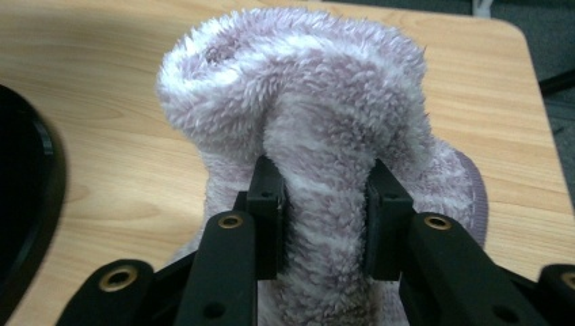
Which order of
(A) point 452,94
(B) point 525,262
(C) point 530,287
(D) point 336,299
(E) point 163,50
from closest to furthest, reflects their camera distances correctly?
(C) point 530,287 < (D) point 336,299 < (B) point 525,262 < (A) point 452,94 < (E) point 163,50

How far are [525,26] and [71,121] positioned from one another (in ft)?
5.530

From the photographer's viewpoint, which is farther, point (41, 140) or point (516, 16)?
point (516, 16)

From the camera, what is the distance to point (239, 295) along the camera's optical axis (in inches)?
1.92

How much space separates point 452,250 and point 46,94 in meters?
0.298

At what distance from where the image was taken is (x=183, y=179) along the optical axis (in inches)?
7.28

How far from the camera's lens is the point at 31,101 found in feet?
0.763

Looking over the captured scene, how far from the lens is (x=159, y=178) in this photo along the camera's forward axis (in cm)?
18.6

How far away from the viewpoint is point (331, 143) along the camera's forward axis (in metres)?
0.084

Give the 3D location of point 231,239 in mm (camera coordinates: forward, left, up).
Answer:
(63, 12, -17)

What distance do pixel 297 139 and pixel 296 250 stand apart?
32 millimetres

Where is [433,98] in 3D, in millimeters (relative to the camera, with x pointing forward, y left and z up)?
(215, -107, 47)

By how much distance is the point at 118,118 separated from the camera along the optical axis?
0.217 metres

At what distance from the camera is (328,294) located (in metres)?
0.084

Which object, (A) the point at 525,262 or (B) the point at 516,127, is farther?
(B) the point at 516,127

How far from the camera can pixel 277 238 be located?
0.252 ft

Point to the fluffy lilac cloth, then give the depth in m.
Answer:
(305, 87), 0.082 m

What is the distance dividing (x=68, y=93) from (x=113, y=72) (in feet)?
0.123
